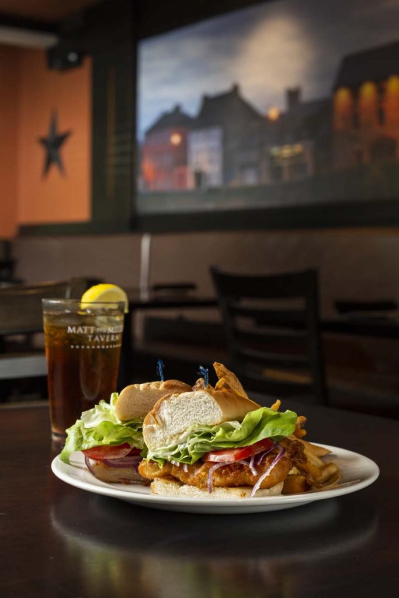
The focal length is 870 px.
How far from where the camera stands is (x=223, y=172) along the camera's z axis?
19.6 feet

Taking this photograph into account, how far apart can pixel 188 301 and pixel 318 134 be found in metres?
1.66

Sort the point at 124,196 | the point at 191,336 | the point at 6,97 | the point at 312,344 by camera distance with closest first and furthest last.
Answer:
the point at 312,344 → the point at 191,336 → the point at 124,196 → the point at 6,97

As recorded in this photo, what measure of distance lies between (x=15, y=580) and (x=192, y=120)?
592 centimetres

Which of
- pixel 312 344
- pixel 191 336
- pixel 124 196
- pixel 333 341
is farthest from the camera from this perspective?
pixel 124 196

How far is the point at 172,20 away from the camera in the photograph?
6477mm

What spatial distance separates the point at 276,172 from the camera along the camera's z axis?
5.51 metres

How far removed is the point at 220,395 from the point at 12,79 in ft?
28.3

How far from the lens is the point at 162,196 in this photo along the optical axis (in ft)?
21.7

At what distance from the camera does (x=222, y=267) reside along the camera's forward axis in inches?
217

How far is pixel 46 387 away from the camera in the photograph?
2.09 metres

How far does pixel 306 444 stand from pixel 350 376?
322 cm

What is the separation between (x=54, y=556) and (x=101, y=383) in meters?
0.47

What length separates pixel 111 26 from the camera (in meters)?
7.10

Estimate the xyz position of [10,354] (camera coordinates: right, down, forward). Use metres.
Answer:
(-0.36, 0.10, 1.65)

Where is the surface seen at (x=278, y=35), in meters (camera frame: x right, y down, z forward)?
(0.50, -1.67, 5.48)

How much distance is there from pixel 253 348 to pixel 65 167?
383 centimetres

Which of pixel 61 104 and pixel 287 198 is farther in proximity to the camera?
pixel 61 104

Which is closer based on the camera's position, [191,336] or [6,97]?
[191,336]

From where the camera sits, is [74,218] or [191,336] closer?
[191,336]

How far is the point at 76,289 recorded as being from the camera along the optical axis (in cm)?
182

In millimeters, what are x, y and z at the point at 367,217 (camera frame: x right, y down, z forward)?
(948, -461, 4898)

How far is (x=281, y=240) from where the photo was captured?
16.8 feet
